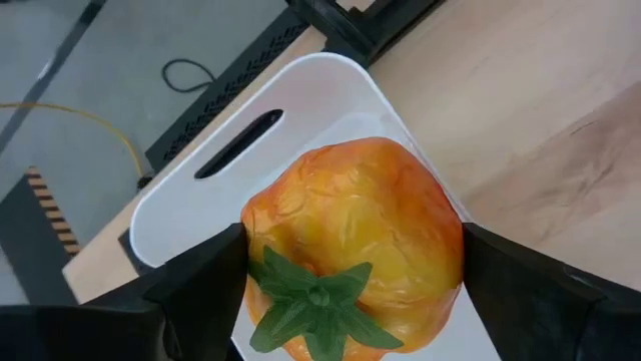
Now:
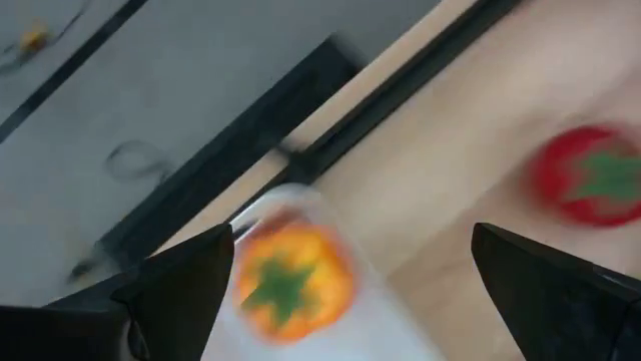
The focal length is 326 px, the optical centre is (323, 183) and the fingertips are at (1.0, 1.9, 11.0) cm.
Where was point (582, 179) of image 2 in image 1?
out of view
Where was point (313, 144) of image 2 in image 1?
[373, 5]
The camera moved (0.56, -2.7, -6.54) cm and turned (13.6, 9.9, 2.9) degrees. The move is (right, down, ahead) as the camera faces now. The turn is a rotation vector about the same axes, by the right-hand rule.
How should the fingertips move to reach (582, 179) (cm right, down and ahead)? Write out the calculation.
Same point in image 1: out of view, so can't triangulate
Depth by eye ≈ 18.7 cm
Right of the camera ≈ 15.1 cm
Down from the camera ≈ -0.3 cm
Offset = (right, down, depth) - fingertips = (15.1, -0.3, 18.7) - (1.0, 1.9, 11.0) = (14.1, -2.2, 7.7) cm
Is that point where the fingertips would close? no
